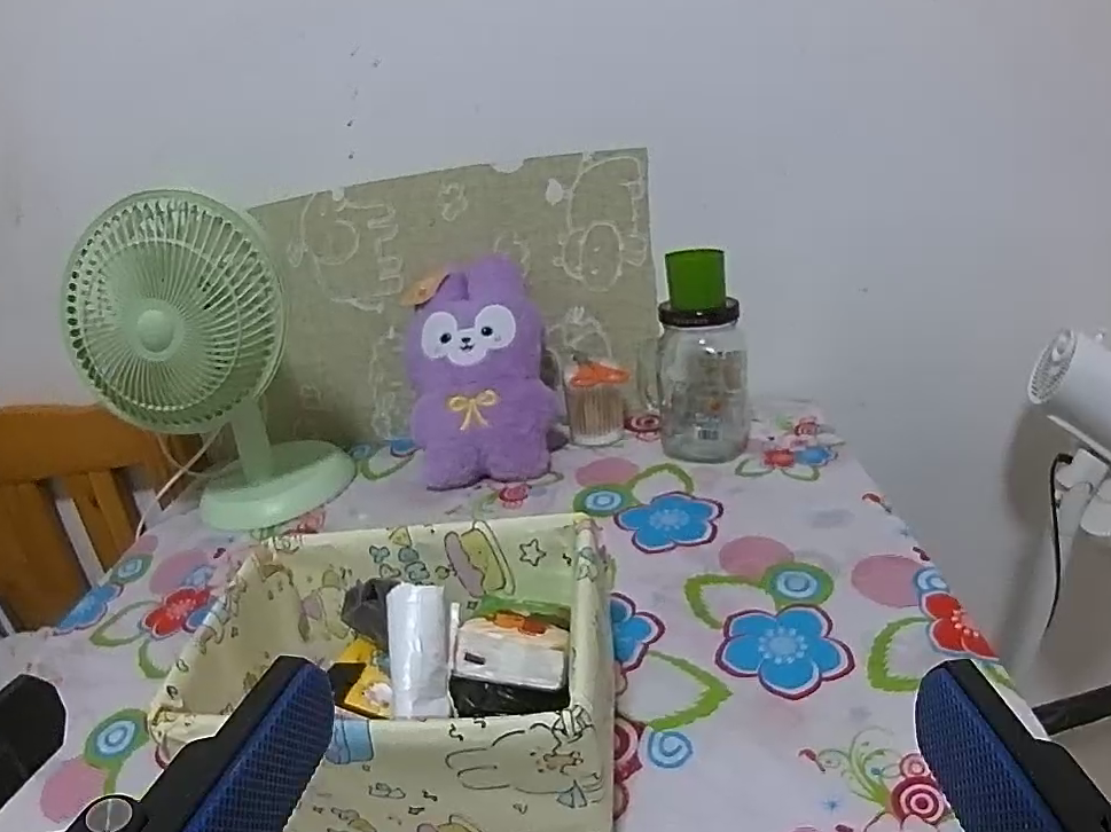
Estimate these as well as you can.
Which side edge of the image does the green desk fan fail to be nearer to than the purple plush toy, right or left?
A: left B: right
B
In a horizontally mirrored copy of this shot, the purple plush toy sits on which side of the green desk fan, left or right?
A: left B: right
A
